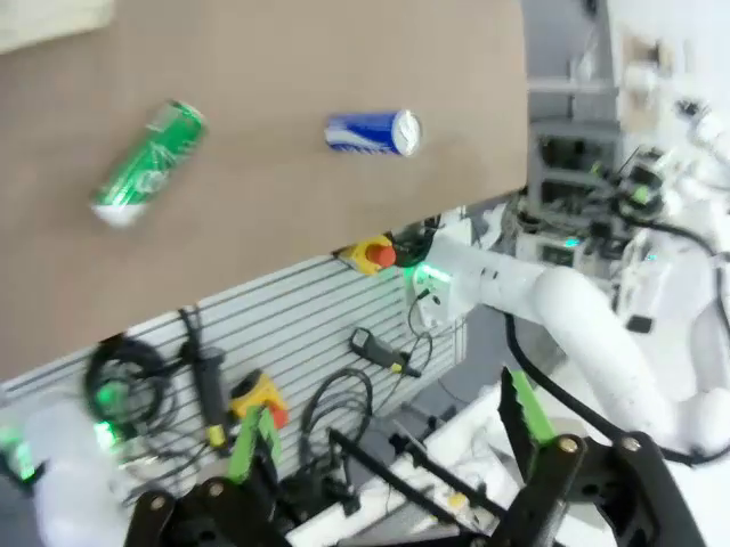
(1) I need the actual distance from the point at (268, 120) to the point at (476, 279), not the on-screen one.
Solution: 523 millimetres
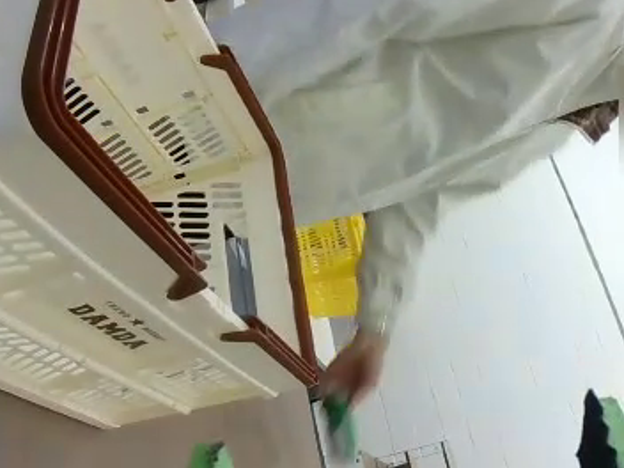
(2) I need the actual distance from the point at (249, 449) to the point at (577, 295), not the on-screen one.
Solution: 4182 millimetres
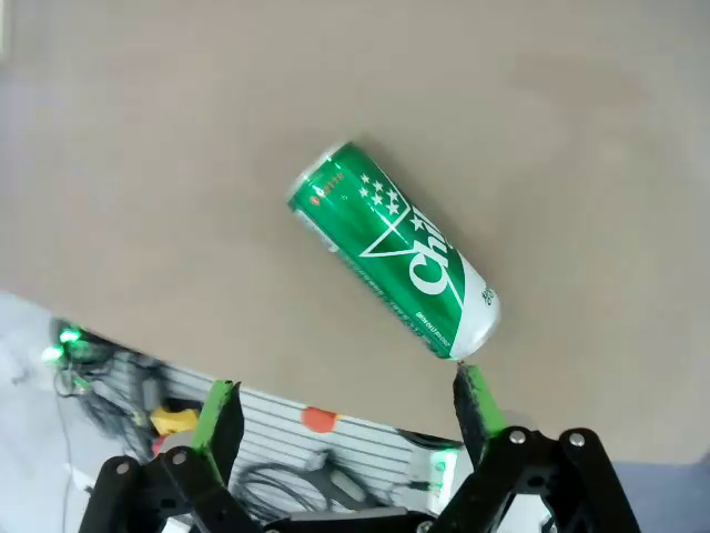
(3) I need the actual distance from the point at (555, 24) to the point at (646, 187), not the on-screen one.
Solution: 106 millimetres
